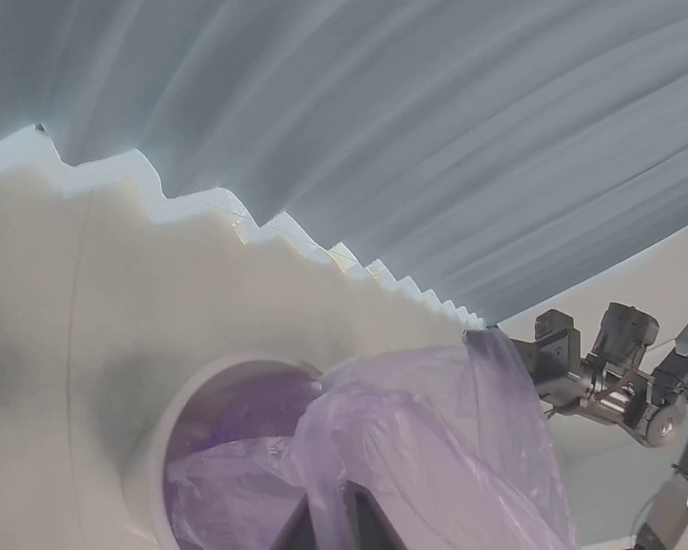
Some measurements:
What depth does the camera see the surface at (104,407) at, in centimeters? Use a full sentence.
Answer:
The surface at (104,407) has a depth from the camera of 30.1 centimeters.
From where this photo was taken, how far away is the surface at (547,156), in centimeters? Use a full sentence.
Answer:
From the lens, the surface at (547,156) is about 70.1 centimeters away.
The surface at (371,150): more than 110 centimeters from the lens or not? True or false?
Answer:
false
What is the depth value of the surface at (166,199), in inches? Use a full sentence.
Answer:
Seen from the camera, the surface at (166,199) lies at a depth of 22.3 inches.
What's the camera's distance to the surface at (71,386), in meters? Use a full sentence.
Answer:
The surface at (71,386) sits 0.282 meters from the camera.
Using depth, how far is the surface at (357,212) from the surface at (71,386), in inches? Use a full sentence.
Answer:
The surface at (357,212) and the surface at (71,386) are 26.8 inches apart.
